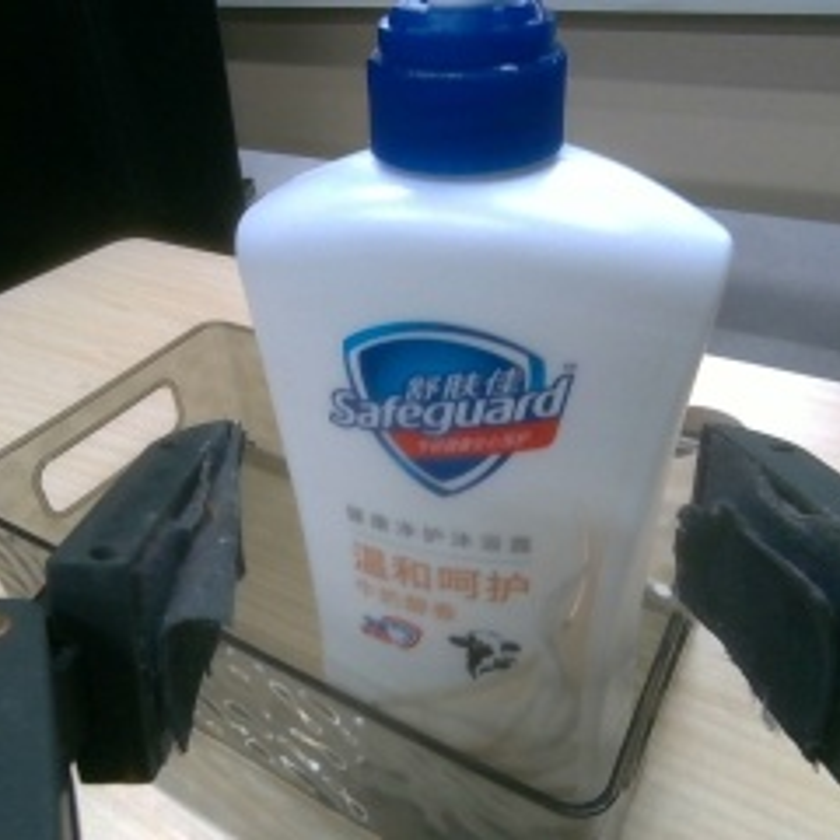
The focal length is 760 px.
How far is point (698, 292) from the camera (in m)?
0.138
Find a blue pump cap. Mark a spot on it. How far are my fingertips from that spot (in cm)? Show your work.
Where the fingertips would meet: pixel (454, 464), depth ≈ 11.2 cm
Blue pump cap: pixel (470, 57), depth ≈ 12.5 cm
Ahead = object depth − fingertip depth = 12.5 − 11.2 = 1.3 cm
Right of the fingertips ≈ 0.4 cm
Down from the fingertips ≈ -6.6 cm
Distance = √(ahead² + right² + down²) = √(1.3² + 0.4² + (-6.6)²) = 6.7 cm
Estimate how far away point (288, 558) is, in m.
0.355
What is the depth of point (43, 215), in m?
1.405
